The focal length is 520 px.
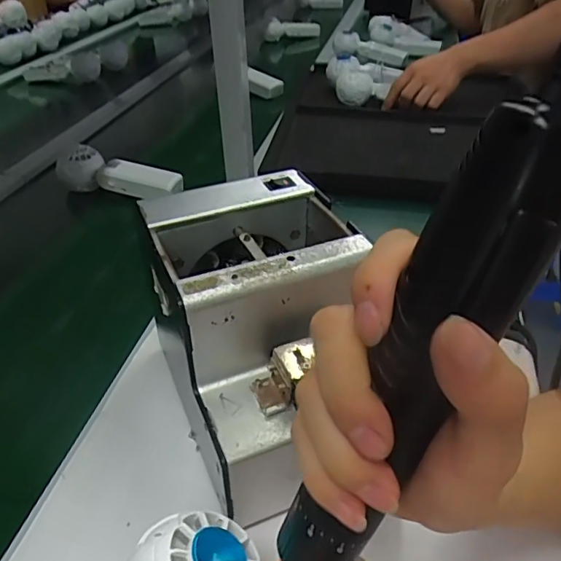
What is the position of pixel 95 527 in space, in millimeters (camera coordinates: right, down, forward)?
(-116, 155, 326)

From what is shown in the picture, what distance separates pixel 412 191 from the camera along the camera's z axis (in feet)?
2.183

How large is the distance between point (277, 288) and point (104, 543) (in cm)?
19.0

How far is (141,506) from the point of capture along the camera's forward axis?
0.339 meters

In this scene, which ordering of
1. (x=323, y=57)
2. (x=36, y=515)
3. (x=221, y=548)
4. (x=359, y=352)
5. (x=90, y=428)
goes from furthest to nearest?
(x=323, y=57) > (x=90, y=428) > (x=36, y=515) > (x=221, y=548) > (x=359, y=352)

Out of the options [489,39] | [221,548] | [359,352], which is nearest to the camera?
[359,352]

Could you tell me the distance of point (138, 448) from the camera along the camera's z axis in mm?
372

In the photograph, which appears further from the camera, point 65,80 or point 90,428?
point 65,80

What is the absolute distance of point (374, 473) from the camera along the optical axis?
0.587ft

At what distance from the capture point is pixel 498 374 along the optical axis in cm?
14.9

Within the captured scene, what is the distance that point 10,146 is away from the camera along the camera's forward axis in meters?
1.659

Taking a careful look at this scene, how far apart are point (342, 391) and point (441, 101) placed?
31.33 inches

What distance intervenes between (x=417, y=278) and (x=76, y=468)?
0.954 ft

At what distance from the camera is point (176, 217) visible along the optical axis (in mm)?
341

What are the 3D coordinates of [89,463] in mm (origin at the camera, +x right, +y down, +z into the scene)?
(-132, 126, 359)

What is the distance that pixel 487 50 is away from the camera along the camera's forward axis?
2.804 ft

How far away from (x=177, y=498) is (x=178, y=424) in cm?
5.7

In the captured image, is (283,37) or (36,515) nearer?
(36,515)

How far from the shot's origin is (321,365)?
18.4cm

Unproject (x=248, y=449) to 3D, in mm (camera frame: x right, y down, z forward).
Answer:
(-17, 91, 281)

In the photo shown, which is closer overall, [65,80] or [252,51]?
[65,80]

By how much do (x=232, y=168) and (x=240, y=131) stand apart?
1.88 inches
